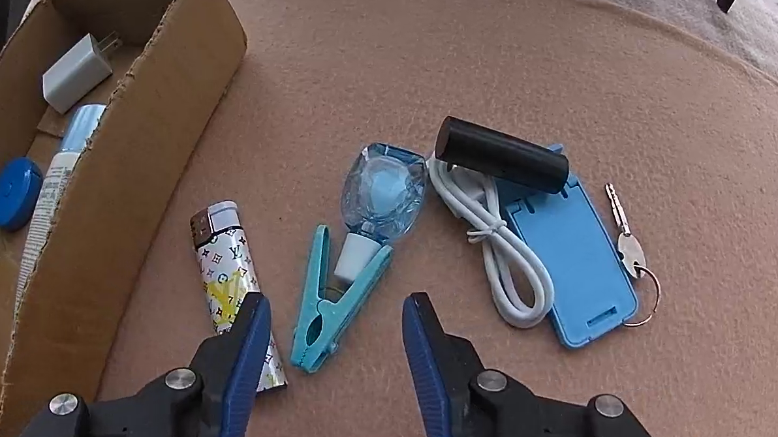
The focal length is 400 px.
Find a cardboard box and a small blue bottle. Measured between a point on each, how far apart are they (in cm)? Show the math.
Cardboard box: pixel (178, 57), depth ≈ 15.7 cm
Small blue bottle: pixel (385, 183), depth ≈ 15.0 cm
Difference in the image plane ≈ 10.2 cm
Depth difference = 15.7 − 15.0 = 0.7 cm
Total distance = √(difference in the image plane² + depth difference²) = √(10.2² + 0.7²) = 10.2 cm
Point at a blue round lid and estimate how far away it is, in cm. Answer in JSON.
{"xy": [15, 192], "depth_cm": 19.7}
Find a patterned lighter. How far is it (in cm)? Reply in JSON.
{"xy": [222, 251], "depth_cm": 15.9}
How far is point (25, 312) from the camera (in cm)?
10.5
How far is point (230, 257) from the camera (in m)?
0.16
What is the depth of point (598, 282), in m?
0.13
